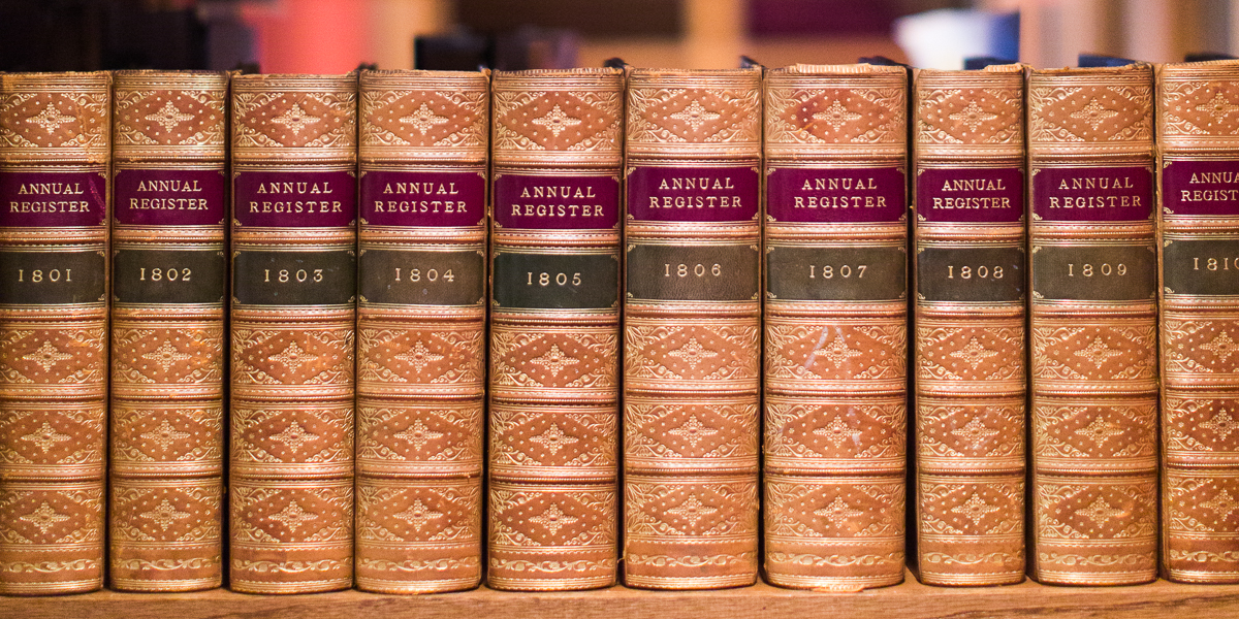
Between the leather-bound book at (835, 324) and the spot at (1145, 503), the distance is 15 cm.
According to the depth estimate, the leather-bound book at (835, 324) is 55 cm from the camera.
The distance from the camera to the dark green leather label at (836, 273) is 54 cm.
